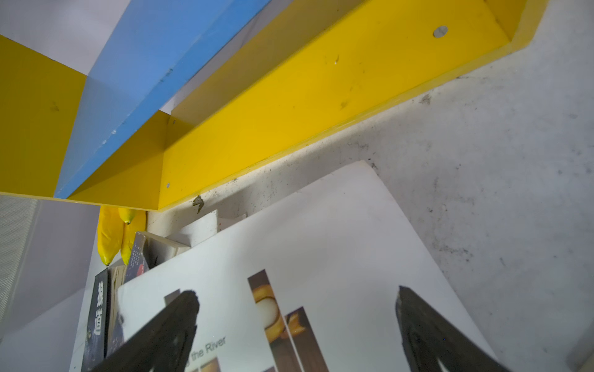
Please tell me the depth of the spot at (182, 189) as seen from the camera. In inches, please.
Maybe 13.8 inches.
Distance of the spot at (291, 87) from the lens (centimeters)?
Maybe 25.3 centimeters.
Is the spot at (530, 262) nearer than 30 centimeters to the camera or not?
Yes.
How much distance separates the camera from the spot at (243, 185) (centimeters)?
Depth: 28.4 centimeters.
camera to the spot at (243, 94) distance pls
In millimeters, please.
309 millimeters.
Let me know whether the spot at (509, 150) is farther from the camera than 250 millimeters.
No.
